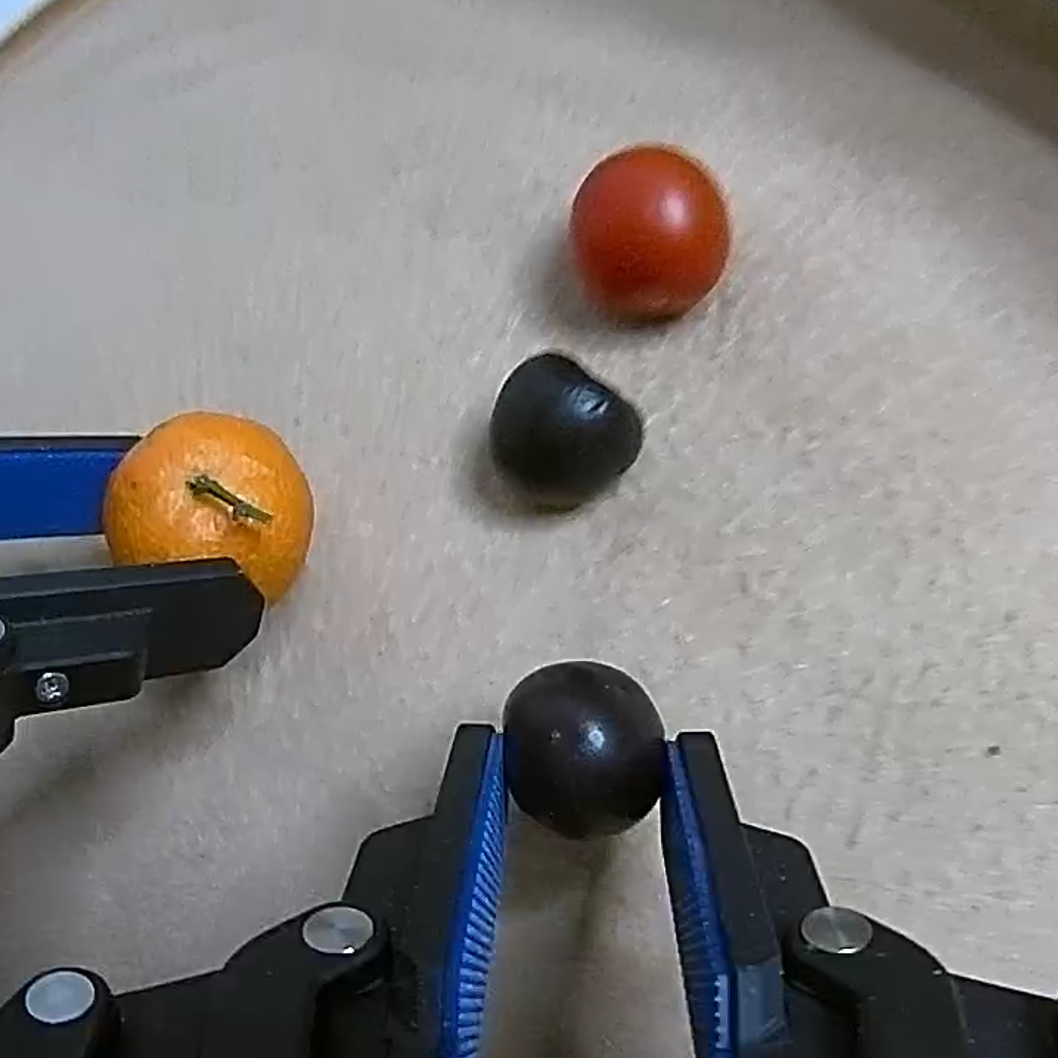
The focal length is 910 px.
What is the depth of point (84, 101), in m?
0.249
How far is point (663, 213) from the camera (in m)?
0.162
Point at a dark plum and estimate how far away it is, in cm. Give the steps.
Position in the image: (583, 748)
Edge pixels: (584, 661), (584, 840)
Size in the image = 840 − 661 = 179 px
Real size ≈ 2.5 cm
Depth = focal length × real size ÷ size in the image = 910 × 2.5 ÷ 179 = 12.7 cm
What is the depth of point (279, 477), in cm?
15.9
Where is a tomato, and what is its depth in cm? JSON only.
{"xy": [649, 232], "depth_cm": 16.3}
